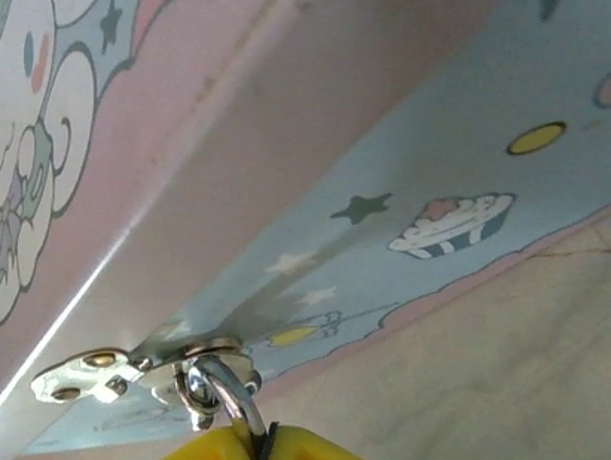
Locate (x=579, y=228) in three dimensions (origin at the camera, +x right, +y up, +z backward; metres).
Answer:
(0.043, 0.000, -0.097)

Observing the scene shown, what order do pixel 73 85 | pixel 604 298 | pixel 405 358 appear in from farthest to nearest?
pixel 405 358 → pixel 604 298 → pixel 73 85

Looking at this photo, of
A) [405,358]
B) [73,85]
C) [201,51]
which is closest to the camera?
[201,51]

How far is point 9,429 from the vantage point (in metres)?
0.104

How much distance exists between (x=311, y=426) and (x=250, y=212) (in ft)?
0.307

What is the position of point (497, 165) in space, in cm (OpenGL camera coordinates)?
(2.2, 0.7, -6.8)

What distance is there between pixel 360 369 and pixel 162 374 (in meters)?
0.050

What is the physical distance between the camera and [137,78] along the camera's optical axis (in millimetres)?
60

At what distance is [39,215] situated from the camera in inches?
3.22

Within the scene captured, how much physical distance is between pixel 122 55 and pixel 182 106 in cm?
1.6

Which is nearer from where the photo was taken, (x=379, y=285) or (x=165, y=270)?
(x=165, y=270)

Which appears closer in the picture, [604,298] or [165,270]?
[165,270]

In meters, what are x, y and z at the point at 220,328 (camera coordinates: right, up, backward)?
(-0.013, -0.015, -0.091)

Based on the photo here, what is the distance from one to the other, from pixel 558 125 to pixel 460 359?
0.196ft

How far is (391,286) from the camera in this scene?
0.316ft

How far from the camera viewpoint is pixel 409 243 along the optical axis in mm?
81

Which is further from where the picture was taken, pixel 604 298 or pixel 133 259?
pixel 604 298

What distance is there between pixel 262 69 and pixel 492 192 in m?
0.039

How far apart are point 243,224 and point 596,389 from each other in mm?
65

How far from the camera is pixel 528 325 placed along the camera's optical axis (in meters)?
0.103

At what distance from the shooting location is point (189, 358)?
95 millimetres

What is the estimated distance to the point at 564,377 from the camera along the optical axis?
0.098 meters

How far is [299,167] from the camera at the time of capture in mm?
57
